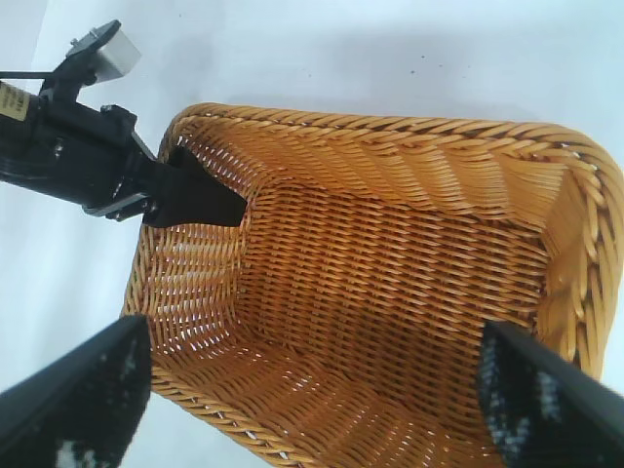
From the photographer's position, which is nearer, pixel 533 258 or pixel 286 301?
pixel 533 258

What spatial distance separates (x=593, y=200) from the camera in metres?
0.20

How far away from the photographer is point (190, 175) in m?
0.32

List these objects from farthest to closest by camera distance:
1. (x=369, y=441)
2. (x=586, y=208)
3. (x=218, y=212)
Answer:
(x=218, y=212) → (x=369, y=441) → (x=586, y=208)

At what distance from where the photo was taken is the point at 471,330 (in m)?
0.29

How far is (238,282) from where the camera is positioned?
1.270 ft

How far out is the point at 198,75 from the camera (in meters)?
0.46

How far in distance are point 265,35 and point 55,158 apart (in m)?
0.22

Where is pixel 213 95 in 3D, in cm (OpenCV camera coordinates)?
(-9.1, -11.4, 44.8)

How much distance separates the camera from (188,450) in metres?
0.39

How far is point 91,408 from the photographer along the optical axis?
0.09 meters

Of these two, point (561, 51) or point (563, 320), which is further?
point (561, 51)

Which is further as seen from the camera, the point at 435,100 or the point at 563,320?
the point at 435,100

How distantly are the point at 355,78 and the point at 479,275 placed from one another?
0.17 metres

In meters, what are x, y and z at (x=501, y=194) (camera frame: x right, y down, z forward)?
(0.097, -0.015, 0.263)

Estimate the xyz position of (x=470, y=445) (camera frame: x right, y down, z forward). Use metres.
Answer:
(0.084, 0.122, 0.275)

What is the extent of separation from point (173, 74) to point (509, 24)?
31.1 cm

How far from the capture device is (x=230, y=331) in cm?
37.8

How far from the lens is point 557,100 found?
0.29 m

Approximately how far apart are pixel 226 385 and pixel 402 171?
0.562 ft

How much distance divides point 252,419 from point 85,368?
0.21m

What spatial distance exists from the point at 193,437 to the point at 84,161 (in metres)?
0.23

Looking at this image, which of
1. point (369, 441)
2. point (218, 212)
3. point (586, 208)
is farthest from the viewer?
point (218, 212)
